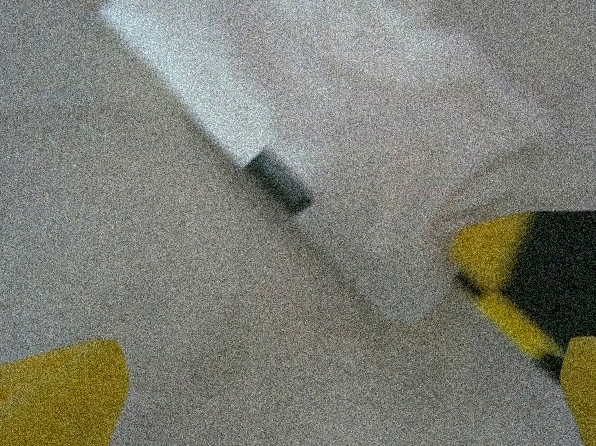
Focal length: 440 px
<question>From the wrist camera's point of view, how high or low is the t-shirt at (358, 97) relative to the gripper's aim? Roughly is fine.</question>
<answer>17 millimeters up</answer>
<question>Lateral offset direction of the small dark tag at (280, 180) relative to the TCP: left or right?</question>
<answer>Left</answer>
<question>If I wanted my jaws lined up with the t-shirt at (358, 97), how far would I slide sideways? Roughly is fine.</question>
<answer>10 millimeters right</answer>
